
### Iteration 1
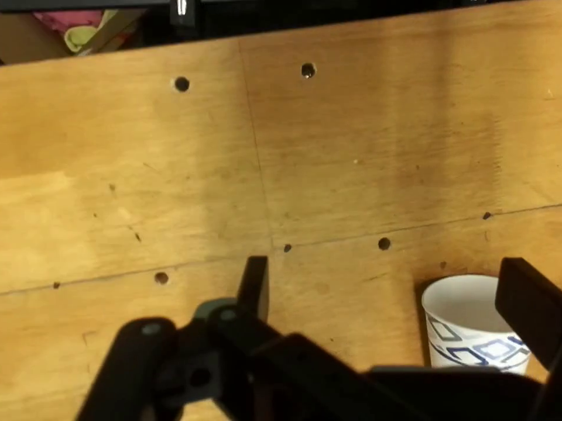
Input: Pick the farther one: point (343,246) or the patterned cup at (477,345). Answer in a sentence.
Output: Point (343,246) is further away.
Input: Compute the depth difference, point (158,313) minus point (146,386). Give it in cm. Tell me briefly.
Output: Roughly 22.3 centimetres farther from the camera.
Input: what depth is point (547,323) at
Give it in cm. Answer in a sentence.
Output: It's roughly 12.5 centimetres from the lens.

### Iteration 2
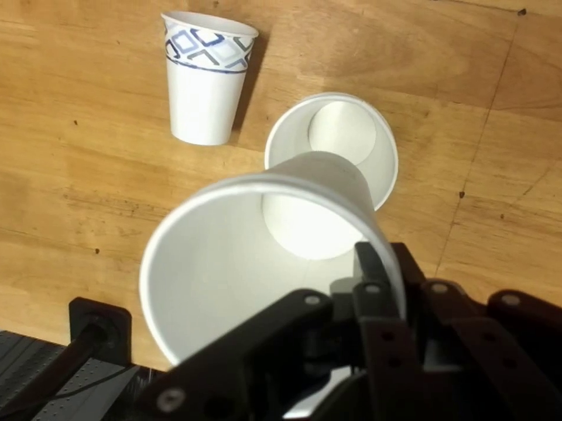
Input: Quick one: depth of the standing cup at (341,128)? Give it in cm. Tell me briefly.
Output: Roughly 37.0 centimetres.
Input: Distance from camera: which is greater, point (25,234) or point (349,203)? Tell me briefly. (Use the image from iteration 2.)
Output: point (25,234)
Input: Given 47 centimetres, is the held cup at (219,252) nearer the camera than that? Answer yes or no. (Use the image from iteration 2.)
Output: yes
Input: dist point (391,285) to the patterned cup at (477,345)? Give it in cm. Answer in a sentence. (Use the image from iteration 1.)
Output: I'd say 7.5 centimetres.
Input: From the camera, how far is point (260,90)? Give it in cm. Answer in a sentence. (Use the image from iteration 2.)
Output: Its depth is about 39.6 centimetres.
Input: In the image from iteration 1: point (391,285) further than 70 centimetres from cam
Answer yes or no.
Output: no
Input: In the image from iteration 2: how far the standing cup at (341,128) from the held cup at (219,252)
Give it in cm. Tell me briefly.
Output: 20.9 centimetres or so.
